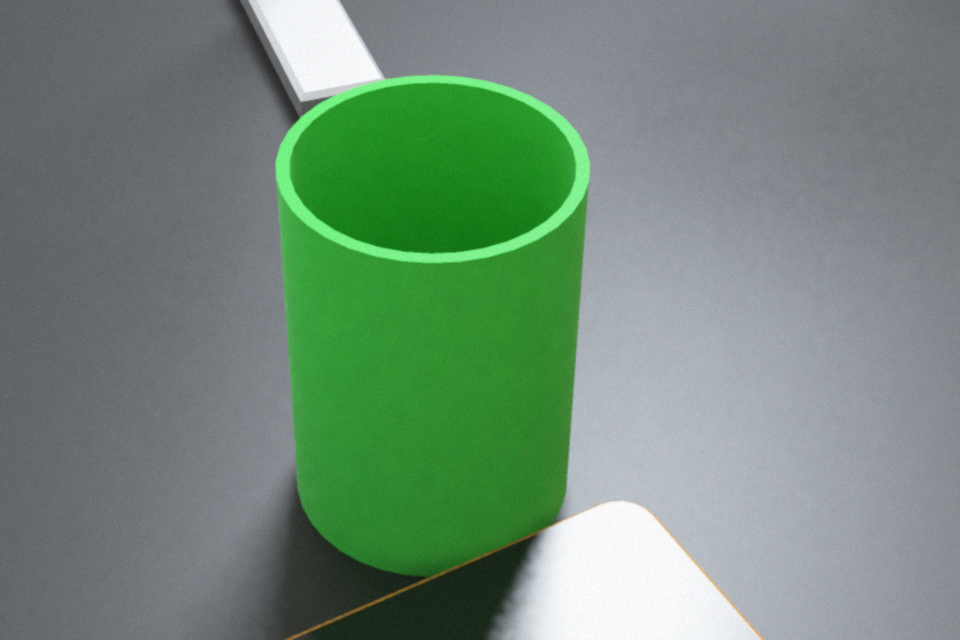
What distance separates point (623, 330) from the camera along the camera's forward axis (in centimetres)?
52.7

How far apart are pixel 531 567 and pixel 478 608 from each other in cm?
1.9

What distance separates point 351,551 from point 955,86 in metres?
0.29

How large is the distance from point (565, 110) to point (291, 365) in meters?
0.20

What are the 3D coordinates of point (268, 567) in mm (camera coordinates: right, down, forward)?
(-53, 62, 457)

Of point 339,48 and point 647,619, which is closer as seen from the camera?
point 647,619

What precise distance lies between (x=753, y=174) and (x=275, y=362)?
172 millimetres

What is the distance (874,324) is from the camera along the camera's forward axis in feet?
1.74

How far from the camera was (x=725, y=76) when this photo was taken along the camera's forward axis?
628 mm

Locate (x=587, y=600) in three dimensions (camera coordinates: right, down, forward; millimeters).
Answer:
(26, 68, 440)

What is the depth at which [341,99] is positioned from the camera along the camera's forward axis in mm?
434

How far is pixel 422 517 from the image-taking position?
17.39 inches

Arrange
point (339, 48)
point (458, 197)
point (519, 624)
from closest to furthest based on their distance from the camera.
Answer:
point (519, 624), point (458, 197), point (339, 48)

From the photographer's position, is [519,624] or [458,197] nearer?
[519,624]

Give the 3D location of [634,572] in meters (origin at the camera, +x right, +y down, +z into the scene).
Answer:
(0.038, 0.062, 0.447)

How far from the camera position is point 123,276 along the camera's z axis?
54.1 cm

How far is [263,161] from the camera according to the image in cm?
58.6

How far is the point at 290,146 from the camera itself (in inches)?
16.52

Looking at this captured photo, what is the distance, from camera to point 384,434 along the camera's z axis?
0.42 meters

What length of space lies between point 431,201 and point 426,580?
9.6 cm

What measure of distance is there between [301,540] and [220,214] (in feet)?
0.46

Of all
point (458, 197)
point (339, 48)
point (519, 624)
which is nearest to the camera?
point (519, 624)
